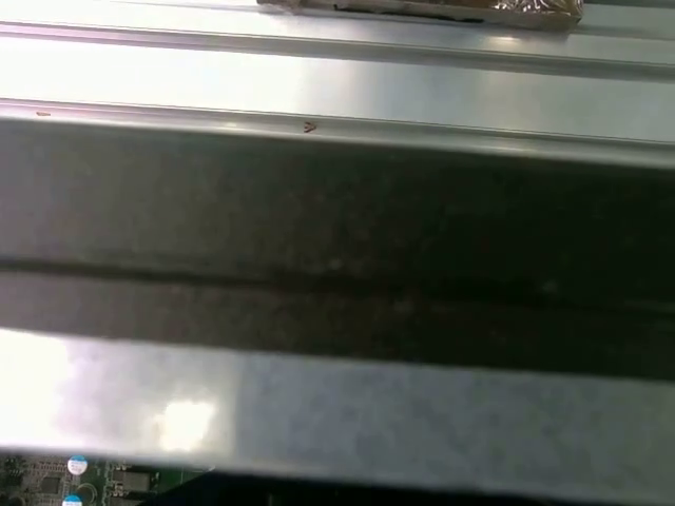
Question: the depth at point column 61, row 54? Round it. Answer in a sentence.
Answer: The z-distance from the camera to point column 61, row 54 is 21 cm.

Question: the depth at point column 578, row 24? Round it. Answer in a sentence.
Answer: The z-distance from the camera to point column 578, row 24 is 21 cm.

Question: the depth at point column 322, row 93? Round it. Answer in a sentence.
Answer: The z-distance from the camera to point column 322, row 93 is 21 cm.

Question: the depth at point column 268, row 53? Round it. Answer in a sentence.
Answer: The z-distance from the camera to point column 268, row 53 is 21 cm.

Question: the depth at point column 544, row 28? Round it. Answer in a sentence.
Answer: The z-distance from the camera to point column 544, row 28 is 21 cm.

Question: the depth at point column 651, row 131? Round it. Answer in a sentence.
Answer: The z-distance from the camera to point column 651, row 131 is 20 cm.

